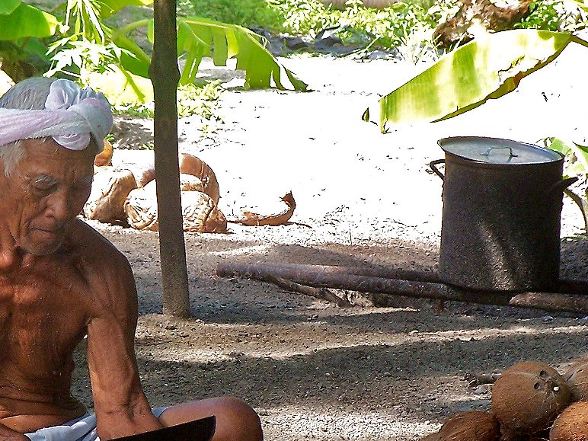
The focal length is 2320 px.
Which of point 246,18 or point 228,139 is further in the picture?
point 246,18

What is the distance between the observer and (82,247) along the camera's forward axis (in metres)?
5.35

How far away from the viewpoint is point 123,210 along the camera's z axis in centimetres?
1765

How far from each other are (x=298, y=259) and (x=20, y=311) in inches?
418

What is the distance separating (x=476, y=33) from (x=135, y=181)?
15.2 feet

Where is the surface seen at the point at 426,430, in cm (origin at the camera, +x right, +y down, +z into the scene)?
(51, 81, 897)

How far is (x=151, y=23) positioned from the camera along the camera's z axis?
879 inches

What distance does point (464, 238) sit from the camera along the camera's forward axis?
13.1m

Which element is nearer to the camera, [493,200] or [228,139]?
[493,200]

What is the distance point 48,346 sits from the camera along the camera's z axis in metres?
5.33

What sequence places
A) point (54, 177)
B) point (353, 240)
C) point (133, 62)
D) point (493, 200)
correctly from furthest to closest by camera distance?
point (133, 62)
point (353, 240)
point (493, 200)
point (54, 177)

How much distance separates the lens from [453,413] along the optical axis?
9.41 meters

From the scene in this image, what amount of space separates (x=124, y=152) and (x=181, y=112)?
2078 millimetres

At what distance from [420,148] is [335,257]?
19.2ft

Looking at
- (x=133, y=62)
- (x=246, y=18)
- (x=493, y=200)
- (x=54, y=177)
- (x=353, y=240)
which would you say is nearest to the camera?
(x=54, y=177)

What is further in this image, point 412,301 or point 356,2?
point 356,2

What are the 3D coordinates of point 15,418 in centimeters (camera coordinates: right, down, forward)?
(-65, 46, 537)

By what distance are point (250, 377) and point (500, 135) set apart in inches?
444

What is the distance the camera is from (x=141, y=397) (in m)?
5.39

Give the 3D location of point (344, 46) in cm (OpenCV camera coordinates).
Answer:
(63, -215, 2876)

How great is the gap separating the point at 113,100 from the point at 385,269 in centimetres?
836

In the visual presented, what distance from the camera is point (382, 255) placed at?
16.7 m

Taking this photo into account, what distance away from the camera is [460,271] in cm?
1318
